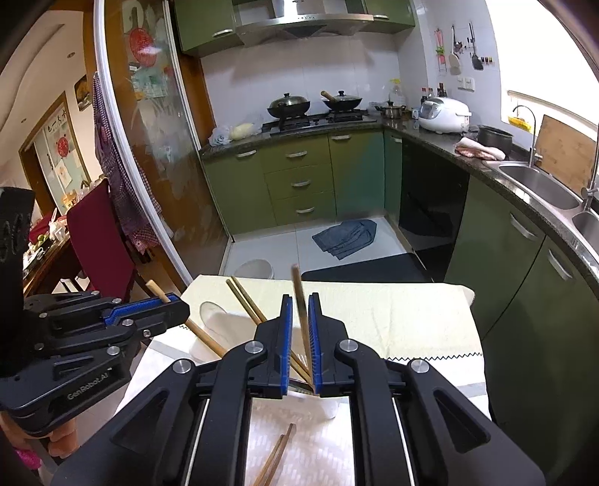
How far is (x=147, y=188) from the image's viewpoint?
86.7 centimetres

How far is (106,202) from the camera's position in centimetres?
88.9

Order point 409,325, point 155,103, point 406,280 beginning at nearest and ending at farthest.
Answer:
point 409,325
point 155,103
point 406,280

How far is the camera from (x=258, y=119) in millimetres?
1749

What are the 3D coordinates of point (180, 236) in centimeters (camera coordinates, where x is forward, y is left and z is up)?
(111.8, 62.4, 5.5)

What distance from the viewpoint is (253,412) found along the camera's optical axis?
0.264 m

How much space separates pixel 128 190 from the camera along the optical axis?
89.5 cm

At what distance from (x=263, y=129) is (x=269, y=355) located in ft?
5.904

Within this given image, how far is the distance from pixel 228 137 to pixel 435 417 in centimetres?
182.9

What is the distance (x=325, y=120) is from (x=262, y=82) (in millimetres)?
668

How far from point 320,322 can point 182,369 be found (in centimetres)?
5.9

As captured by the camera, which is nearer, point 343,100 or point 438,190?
point 438,190

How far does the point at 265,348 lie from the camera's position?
0.079 metres

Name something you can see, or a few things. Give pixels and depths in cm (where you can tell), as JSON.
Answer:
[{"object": "red chair", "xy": [101, 239], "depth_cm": 82.4}, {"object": "chopstick", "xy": [300, 299], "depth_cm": 12.9}, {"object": "white patterned cover", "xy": [318, 449]}, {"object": "light wooden stick", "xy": [204, 335]}]

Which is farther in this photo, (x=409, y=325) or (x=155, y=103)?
(x=155, y=103)

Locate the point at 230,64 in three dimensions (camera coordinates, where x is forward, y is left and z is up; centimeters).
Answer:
(142.9, 56.9, 154.3)

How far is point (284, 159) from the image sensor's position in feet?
4.870

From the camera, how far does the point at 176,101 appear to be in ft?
3.681
